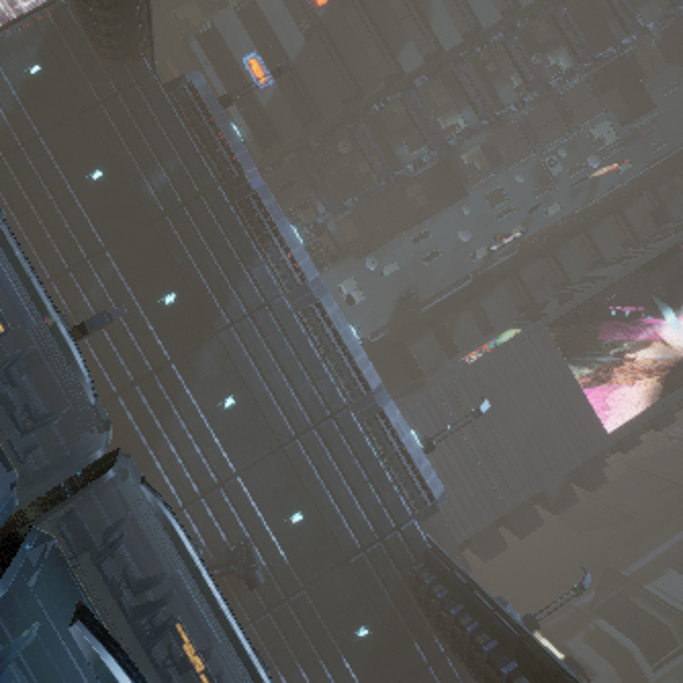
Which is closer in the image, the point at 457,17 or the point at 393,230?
the point at 457,17

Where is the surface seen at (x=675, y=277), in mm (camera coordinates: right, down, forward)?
(30020, -6578, 67081)

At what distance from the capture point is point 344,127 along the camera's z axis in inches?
1618

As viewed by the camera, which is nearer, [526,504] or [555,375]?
[555,375]

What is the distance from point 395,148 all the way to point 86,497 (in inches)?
1171

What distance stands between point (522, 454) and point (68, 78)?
118ft

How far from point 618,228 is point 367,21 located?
78.4ft

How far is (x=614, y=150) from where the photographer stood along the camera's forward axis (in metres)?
48.5

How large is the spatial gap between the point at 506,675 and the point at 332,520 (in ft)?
32.0

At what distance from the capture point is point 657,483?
77598 millimetres

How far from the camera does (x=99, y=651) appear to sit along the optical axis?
6995 millimetres

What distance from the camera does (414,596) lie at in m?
32.3

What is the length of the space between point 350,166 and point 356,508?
2370cm

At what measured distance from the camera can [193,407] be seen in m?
29.7

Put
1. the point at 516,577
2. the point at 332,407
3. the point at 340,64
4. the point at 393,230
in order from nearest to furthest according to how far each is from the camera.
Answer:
the point at 332,407 → the point at 340,64 → the point at 393,230 → the point at 516,577

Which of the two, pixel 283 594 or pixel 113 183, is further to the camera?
pixel 283 594

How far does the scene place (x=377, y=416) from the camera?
3248cm

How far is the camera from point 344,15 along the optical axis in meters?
40.1

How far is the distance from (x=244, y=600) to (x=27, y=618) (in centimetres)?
2008

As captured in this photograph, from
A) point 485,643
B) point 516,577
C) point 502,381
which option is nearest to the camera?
point 485,643

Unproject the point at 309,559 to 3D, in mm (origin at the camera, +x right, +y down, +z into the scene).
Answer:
(-1779, 9811, 31883)

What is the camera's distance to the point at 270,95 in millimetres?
38924

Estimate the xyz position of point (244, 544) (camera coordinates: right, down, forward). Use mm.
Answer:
(-4588, 8923, 30311)
